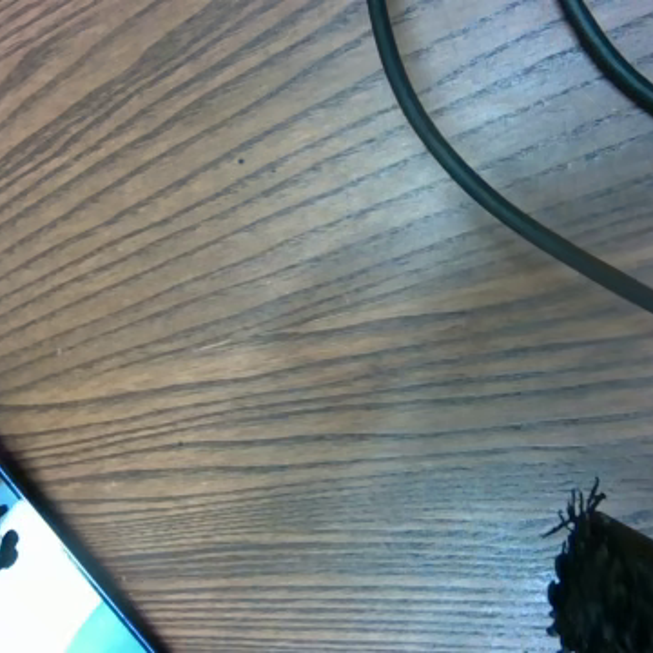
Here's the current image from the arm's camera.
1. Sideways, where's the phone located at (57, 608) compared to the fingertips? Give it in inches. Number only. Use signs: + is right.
-3.7
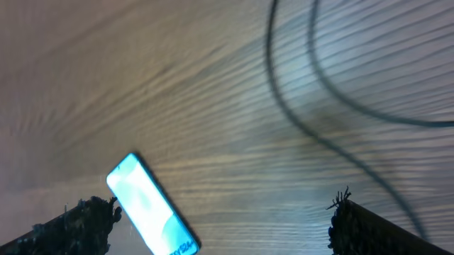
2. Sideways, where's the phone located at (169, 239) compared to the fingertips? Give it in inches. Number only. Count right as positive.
-3.0
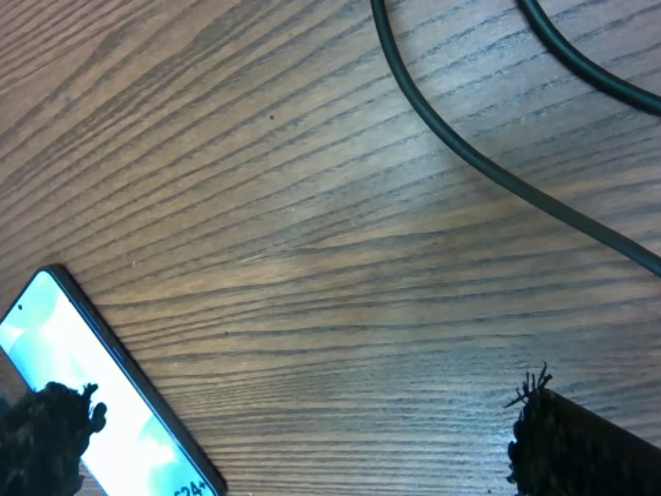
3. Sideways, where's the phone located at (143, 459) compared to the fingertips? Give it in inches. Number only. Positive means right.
-3.5
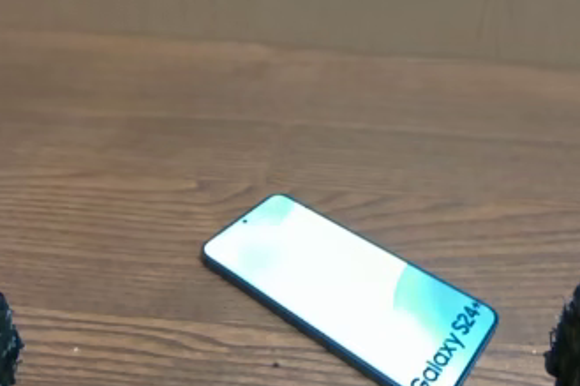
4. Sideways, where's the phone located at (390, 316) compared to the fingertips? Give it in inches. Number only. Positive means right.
+1.9
